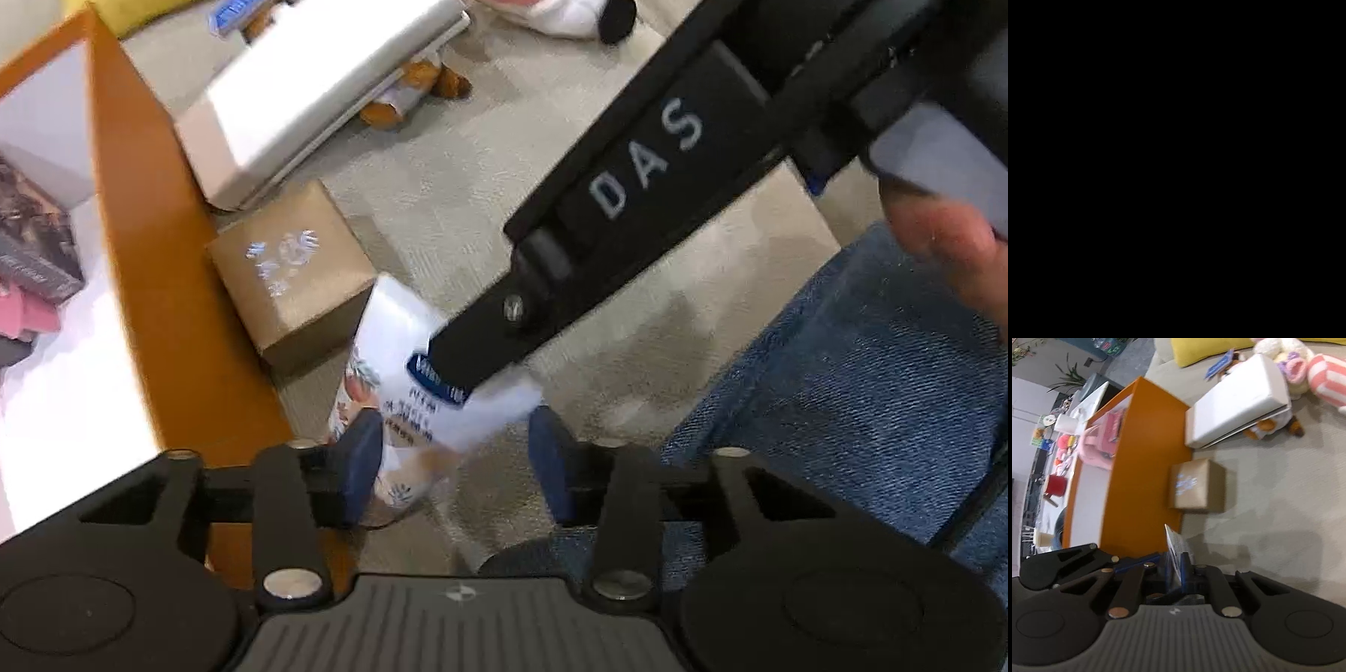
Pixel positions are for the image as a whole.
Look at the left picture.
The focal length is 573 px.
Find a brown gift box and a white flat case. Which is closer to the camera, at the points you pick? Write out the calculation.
Brown gift box: pixel (291, 275), depth: about 22.5 cm
White flat case: pixel (322, 71), depth: about 25.1 cm
Comparison: 22.5 < 25.1
Closer to the camera: brown gift box
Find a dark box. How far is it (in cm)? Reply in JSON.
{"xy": [17, 229], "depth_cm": 21.2}
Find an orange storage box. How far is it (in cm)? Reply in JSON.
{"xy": [157, 267], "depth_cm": 17.5}
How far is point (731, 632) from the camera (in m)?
0.049
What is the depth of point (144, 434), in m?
0.243
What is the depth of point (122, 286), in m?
0.142
